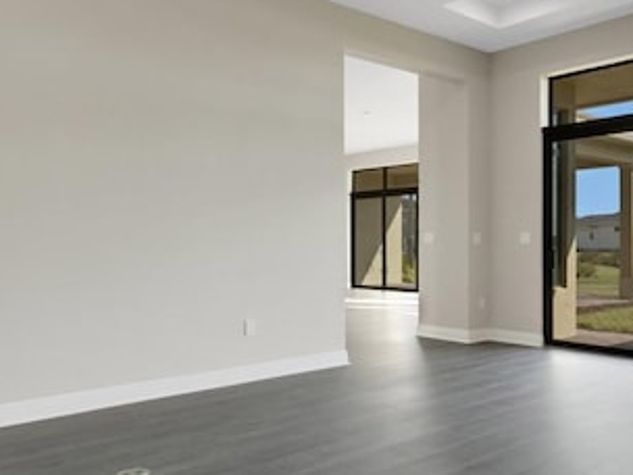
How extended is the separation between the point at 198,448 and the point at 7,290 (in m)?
1.61

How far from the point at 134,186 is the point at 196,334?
1177 mm

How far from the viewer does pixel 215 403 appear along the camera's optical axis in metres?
4.39

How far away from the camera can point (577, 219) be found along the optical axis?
6169 millimetres

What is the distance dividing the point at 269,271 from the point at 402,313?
477 cm

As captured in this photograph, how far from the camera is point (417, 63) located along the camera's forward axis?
20.2ft

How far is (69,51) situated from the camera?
170 inches

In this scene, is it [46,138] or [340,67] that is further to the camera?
[340,67]

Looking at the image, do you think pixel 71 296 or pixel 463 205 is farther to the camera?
pixel 463 205

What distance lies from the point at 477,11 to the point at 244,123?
8.46ft

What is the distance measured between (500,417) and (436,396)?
653 mm

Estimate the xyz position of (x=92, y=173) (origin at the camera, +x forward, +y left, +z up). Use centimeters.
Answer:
(438, 147, 43)

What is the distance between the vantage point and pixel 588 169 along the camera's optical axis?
6.05m

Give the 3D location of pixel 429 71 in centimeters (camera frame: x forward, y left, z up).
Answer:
(632, -121, 173)

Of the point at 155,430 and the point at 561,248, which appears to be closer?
the point at 155,430

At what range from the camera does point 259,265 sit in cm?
513

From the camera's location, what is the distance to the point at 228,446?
135 inches

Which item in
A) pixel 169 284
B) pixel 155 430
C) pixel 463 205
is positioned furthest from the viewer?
pixel 463 205

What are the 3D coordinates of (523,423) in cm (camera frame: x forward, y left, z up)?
(360, -126, -112)

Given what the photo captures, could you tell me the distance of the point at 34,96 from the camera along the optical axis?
4176 millimetres

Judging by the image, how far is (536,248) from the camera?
632 centimetres

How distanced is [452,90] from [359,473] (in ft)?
16.4

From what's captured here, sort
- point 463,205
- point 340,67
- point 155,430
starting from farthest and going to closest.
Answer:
point 463,205 → point 340,67 → point 155,430
